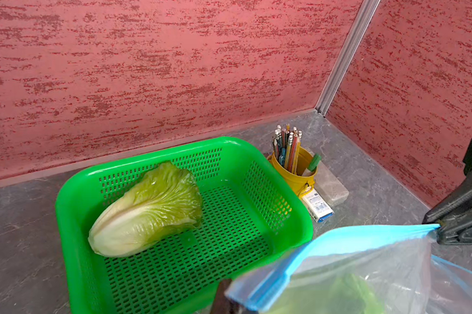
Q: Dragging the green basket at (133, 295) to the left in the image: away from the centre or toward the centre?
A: away from the centre
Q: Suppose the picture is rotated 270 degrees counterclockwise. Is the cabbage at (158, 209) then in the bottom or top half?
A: top
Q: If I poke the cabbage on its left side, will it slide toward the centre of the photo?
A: yes
